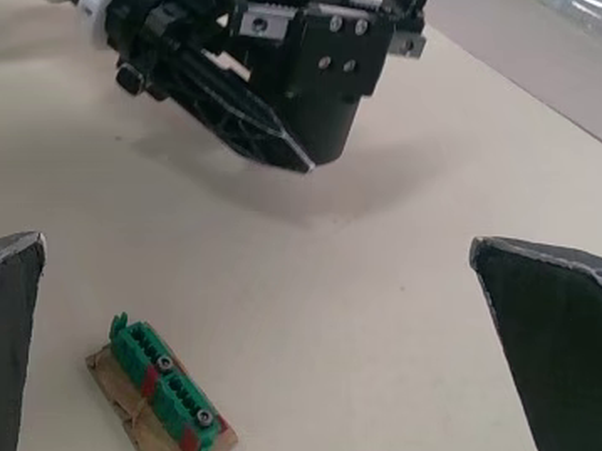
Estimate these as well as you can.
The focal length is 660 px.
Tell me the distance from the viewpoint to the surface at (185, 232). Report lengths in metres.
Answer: 0.271 metres
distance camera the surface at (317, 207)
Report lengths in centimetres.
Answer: 30.8 centimetres
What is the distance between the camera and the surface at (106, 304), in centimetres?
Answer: 23.6 centimetres
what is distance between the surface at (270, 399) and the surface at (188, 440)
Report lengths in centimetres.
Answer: 3.7 centimetres
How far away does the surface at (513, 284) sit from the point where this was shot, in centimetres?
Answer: 9.9 centimetres
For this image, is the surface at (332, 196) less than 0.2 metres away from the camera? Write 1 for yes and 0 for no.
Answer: 0
